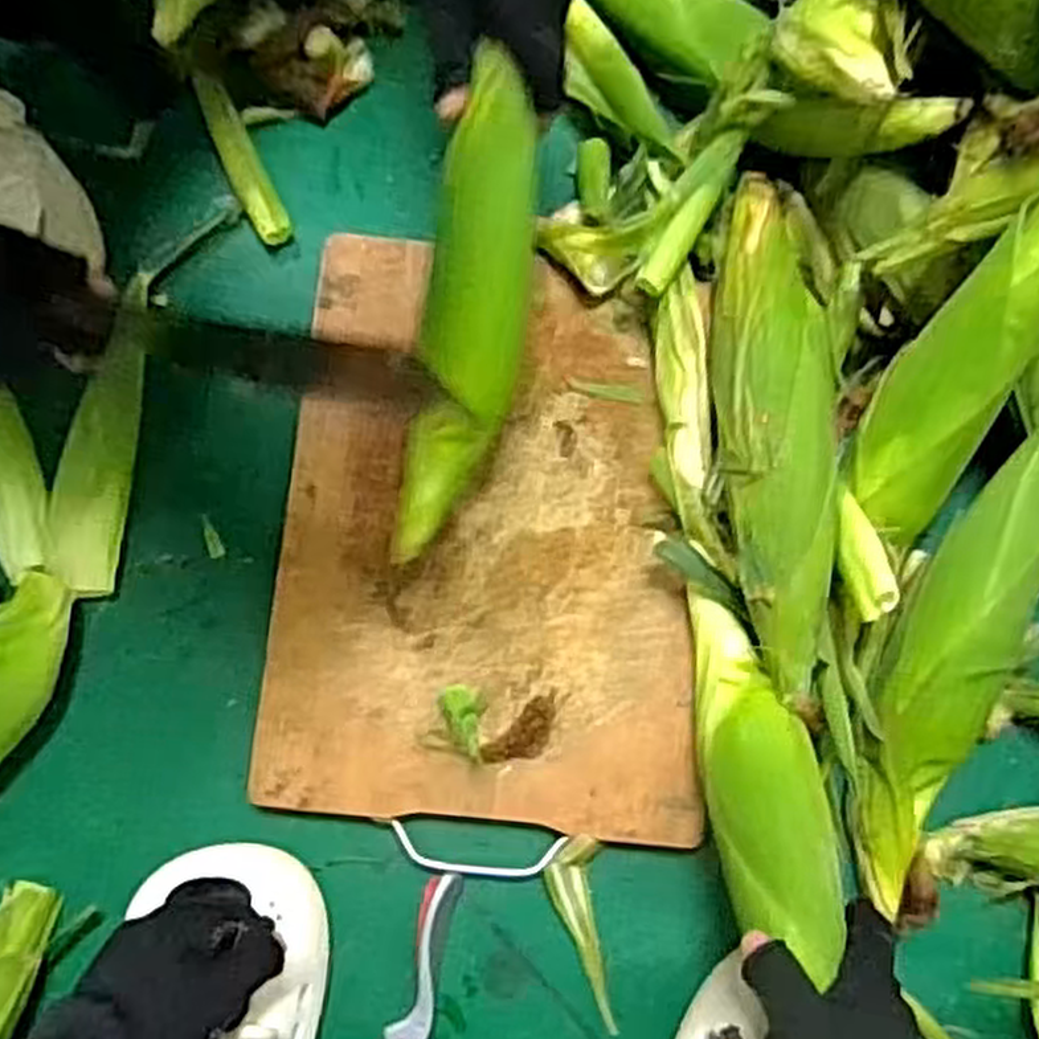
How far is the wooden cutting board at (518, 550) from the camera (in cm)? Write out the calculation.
Endpoints: (422, 240), (422, 817)
True span ≈ 36.6 cm
Span in the image = 817 − 240 = 577 px
Focal length ≈ 1050 px
Distance from the camera = focal length × true span ÷ span in the image = 1050 × 36.6 ÷ 577 = 66.6 cm
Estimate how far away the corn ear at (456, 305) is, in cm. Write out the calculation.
Endpoints: (492, 46), (413, 562)
True span ≈ 30.4 cm
Span in the image = √((492 − 413)² + (562 − 46)²) = 522 px
Distance from the camera = focal length × true span ÷ span in the image = 1050 × 30.4 ÷ 522 = 61.1 cm
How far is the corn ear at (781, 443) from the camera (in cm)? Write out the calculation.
Endpoints: (764, 178), (788, 698)
True span ≈ 31.7 cm
Span in the image = √((788 − 764)² + (698 − 178)²) = 521 px
Distance from the camera = focal length × true span ÷ span in the image = 1050 × 31.7 ÷ 521 = 63.9 cm
